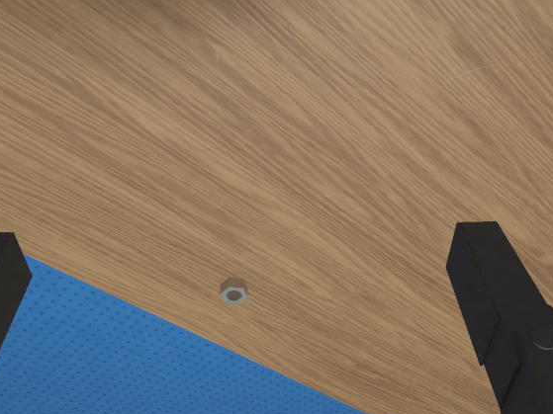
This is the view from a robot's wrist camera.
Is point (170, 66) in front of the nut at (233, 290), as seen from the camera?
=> Yes.
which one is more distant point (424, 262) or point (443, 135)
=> point (424, 262)
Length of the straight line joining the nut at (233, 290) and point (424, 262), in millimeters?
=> 205
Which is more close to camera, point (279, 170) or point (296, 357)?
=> point (279, 170)
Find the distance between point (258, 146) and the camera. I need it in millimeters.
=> 474
